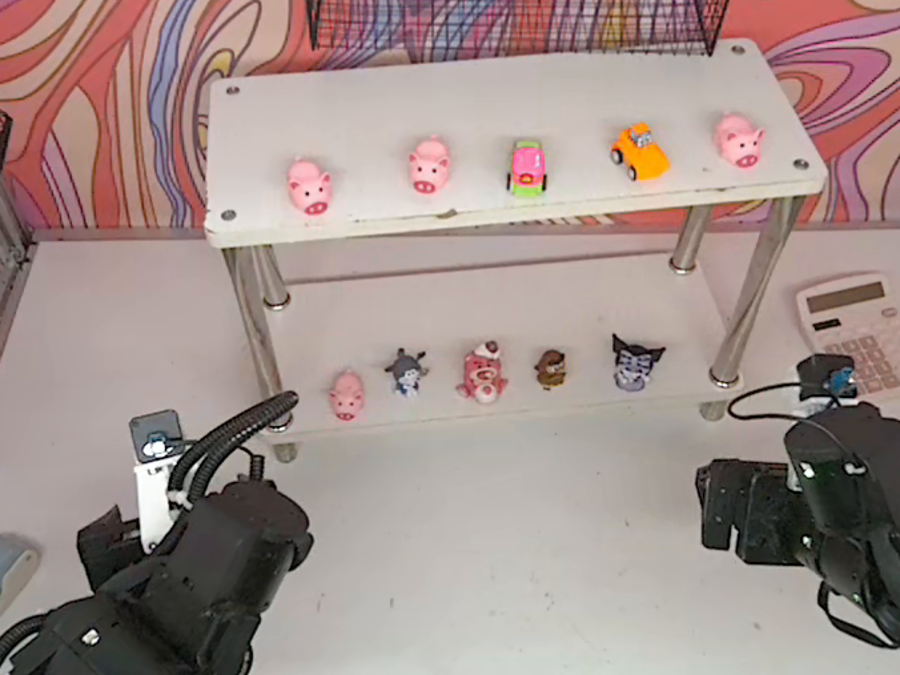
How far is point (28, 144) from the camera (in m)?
1.16
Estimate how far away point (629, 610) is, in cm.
92.1
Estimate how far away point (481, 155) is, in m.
0.80
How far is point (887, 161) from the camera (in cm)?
120.1
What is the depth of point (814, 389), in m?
0.66
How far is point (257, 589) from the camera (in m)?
0.57
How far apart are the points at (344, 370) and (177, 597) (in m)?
0.45
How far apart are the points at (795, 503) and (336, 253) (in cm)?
70.6
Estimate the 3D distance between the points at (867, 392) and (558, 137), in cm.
49.7
